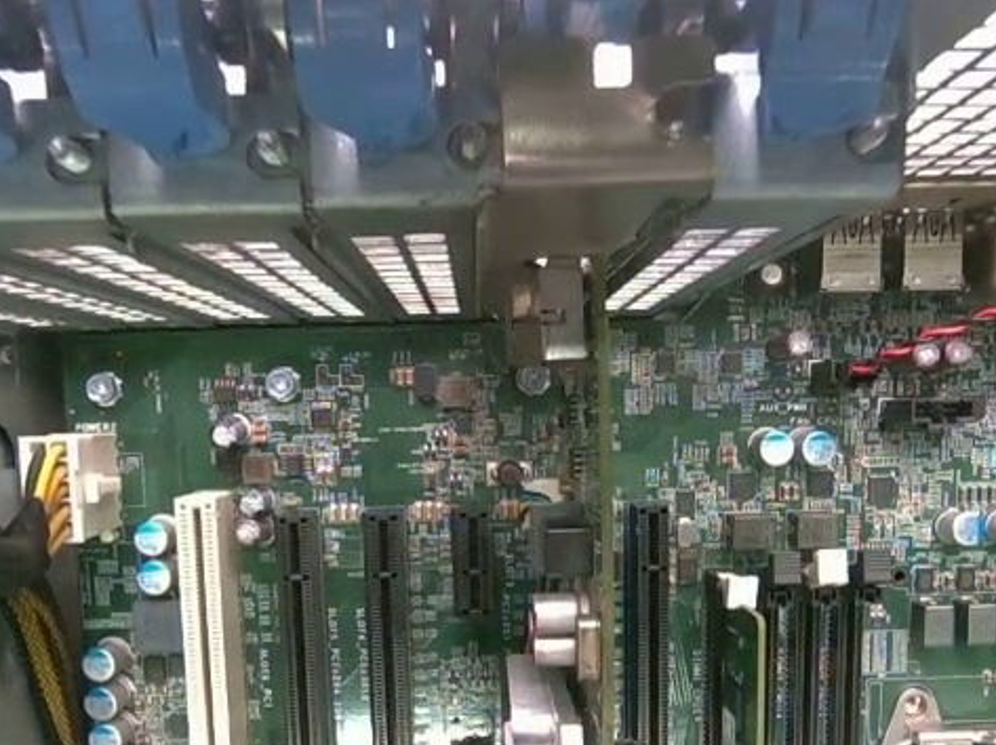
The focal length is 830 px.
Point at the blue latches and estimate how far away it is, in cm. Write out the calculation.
Location: (144, 68)
Edges: (70, 87), (183, 47)
Span in the image = sqrt((183 - 70)^2 + (87 - 47)^2) = 120 px
Actual span ≈ 1.1 cm
Depth = focal length * actual span / span in the image = 830 * 1.1 / 120 = 7.6 cm
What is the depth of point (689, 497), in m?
0.198
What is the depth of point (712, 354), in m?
0.195
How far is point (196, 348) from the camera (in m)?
0.193
